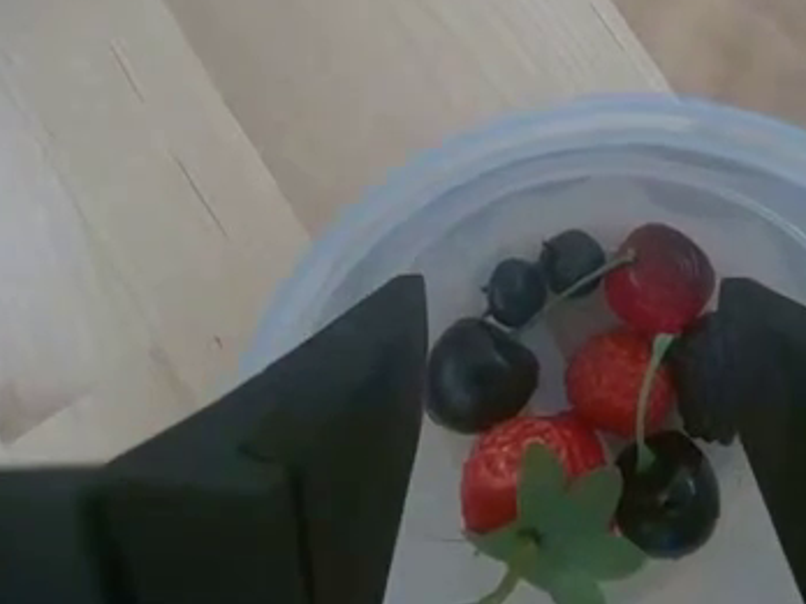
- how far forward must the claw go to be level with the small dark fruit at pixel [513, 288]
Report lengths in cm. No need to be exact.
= 5
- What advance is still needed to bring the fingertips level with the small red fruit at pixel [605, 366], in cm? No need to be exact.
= 3
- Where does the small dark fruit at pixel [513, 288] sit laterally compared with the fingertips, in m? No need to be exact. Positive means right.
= -0.01
